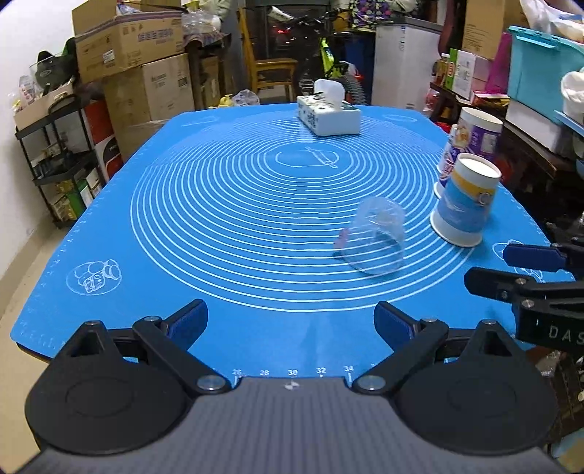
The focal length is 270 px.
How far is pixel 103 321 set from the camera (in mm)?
200

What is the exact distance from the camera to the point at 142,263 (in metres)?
0.255

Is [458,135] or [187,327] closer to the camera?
[187,327]

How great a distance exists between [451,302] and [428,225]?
11.0 cm

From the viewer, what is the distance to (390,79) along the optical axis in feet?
4.877

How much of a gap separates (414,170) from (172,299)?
1.240 ft

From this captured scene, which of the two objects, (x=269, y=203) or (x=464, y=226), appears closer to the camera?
(x=464, y=226)

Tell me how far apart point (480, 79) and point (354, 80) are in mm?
555

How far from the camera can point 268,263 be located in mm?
256

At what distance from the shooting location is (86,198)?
0.947 m

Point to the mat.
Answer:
(226, 218)

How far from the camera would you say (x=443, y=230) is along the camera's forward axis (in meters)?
0.272

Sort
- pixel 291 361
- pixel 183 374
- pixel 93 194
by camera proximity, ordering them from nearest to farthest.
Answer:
pixel 183 374, pixel 291 361, pixel 93 194

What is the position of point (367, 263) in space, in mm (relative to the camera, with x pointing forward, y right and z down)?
(252, 70, 23)

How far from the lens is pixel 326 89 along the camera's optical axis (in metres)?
0.474

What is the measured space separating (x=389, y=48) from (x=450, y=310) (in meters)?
1.831

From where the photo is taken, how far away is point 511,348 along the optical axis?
0.062 metres

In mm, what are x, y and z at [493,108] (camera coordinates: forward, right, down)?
(753, 774, -506)
